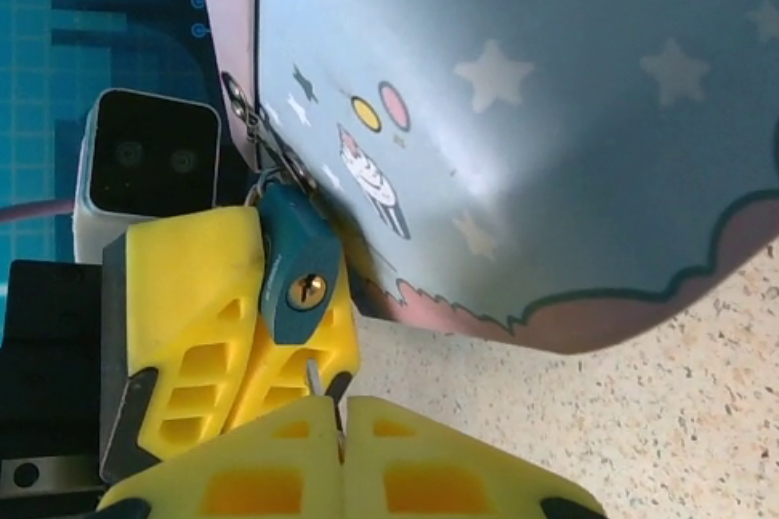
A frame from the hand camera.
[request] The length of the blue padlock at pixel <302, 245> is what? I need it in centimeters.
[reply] About 3.3 centimeters.
